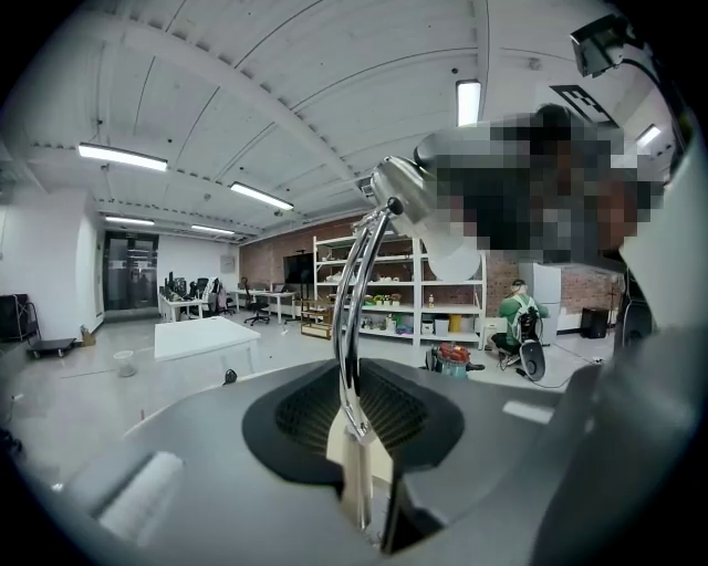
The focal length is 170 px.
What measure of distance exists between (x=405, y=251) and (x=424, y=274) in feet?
1.934

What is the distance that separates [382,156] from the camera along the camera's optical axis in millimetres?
2195

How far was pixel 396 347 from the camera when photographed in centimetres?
254.7

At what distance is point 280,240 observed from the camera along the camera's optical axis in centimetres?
501.1

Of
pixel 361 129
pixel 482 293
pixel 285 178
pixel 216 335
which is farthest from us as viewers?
pixel 285 178

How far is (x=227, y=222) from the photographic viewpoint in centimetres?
440.9

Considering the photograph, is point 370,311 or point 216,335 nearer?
point 216,335

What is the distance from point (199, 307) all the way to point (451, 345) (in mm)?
3857

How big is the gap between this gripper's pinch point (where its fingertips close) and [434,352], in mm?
1712

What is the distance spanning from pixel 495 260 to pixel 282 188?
4.333m

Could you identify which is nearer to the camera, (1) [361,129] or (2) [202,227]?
(1) [361,129]

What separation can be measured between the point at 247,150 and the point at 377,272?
123.22 inches

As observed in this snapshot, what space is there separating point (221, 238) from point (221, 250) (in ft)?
1.556

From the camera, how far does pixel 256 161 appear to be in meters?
2.091

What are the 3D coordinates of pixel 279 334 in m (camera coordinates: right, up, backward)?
(-1.432, -1.137, -3.206)

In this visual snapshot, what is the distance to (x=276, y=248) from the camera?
16.757 feet

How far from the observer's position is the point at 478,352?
2.003 metres

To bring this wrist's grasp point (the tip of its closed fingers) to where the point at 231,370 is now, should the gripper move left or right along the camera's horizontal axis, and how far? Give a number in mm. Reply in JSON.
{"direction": "left", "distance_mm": 424}

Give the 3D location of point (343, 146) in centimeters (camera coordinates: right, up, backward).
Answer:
(-7.4, 187.7, -198.1)

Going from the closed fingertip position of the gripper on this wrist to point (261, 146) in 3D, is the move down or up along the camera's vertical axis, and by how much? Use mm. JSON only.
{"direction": "up", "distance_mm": 1901}

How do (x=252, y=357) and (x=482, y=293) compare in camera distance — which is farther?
(x=482, y=293)

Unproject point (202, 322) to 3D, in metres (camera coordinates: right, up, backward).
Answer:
(-1.268, -0.374, -1.156)

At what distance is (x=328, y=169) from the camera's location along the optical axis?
8.296ft

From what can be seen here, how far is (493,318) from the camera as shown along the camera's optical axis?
2.292 metres

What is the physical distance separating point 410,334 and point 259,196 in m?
3.483

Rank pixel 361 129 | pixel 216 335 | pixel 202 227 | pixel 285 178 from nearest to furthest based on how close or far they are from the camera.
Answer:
pixel 216 335 < pixel 361 129 < pixel 285 178 < pixel 202 227

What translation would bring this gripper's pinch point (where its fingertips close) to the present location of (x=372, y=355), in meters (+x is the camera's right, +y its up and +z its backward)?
(0.336, -1.066, -2.201)
